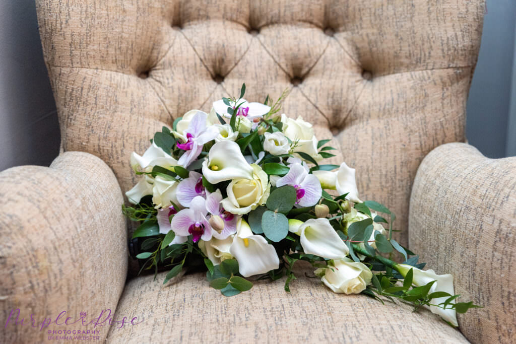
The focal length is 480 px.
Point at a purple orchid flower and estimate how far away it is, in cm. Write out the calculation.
Location: (196, 138)
Edge pixels: (183, 166), (207, 115)
Span in the image = sqrt((207 - 183)^2 + (166 - 115)^2) = 56 px
True span ≈ 7.0 cm
Depth = focal length * true span / span in the image = 480 * 7.0 / 56 = 60.0 cm
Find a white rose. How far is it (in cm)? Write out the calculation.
Location: (345, 276)
Edge pixels: (316, 274), (371, 278)
Span in the image = sqrt((371 - 316)^2 + (278 - 274)^2) = 55 px
True span ≈ 6.8 cm
Depth = focal length * true span / span in the image = 480 * 6.8 / 55 = 59.3 cm
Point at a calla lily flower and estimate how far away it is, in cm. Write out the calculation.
Location: (436, 286)
Edge pixels: (405, 264), (458, 325)
Span in the image = sqrt((458 - 405)^2 + (325 - 264)^2) = 81 px
True span ≈ 9.8 cm
Depth = focal length * true span / span in the image = 480 * 9.8 / 81 = 58.1 cm
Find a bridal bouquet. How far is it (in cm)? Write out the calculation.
Location: (270, 208)
Edge pixels: (133, 154), (476, 306)
Span in the image = sqrt((476 - 133)^2 + (306 - 154)^2) = 375 px
True span ≈ 46.4 cm
Depth = focal length * true span / span in the image = 480 * 46.4 / 375 = 59.4 cm
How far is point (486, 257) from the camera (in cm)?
54.7
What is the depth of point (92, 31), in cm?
71.0
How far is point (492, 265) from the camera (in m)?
0.540
